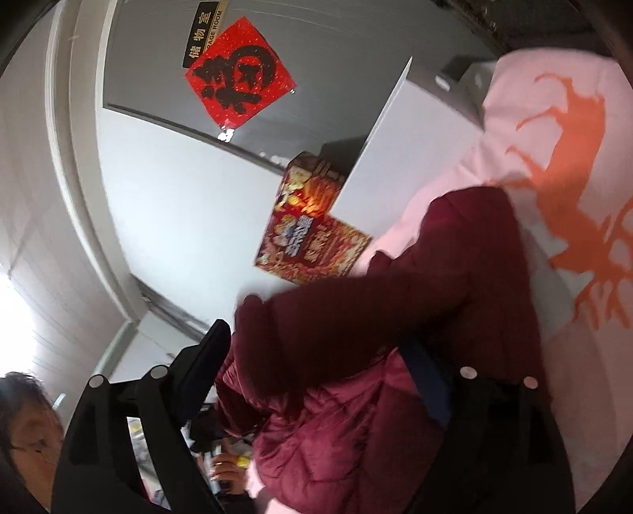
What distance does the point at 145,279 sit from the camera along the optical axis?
73.16 inches

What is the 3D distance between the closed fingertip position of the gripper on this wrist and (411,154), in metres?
0.332

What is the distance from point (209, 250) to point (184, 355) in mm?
1275

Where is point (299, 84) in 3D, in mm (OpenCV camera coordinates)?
(-43, -530, 596)

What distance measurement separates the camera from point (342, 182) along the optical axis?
62.6 centimetres

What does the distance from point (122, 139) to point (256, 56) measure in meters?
0.906

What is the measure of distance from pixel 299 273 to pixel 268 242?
0.481ft

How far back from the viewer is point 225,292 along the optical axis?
1492mm

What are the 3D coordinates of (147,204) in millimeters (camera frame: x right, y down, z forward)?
(-965, -319, 1151)

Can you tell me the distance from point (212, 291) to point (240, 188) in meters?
0.907

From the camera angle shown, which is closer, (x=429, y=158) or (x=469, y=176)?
(x=469, y=176)

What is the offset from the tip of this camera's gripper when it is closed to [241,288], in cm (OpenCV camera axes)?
(-43.4, 13.8, 127.1)

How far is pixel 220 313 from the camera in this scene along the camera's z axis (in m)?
1.749

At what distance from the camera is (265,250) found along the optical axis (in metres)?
0.790

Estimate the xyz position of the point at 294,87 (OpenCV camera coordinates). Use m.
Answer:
(-0.058, -0.525, 0.608)

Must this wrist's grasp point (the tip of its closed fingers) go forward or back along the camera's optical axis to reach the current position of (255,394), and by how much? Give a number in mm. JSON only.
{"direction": "back", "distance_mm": 31}

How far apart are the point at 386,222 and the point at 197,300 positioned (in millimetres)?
1682

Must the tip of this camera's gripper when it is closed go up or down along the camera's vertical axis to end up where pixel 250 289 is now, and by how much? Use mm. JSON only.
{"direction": "down", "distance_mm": 135}

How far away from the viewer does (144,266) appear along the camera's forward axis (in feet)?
5.528

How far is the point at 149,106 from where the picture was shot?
74.2 cm

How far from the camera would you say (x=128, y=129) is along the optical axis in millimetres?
827

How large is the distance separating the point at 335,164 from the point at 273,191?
27.4cm

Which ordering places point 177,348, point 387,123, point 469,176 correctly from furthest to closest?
point 177,348, point 387,123, point 469,176

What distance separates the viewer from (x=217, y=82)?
634 mm

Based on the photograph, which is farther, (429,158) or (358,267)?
(358,267)

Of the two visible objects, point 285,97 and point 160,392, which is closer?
point 160,392

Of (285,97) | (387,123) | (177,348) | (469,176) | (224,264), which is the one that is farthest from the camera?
(177,348)
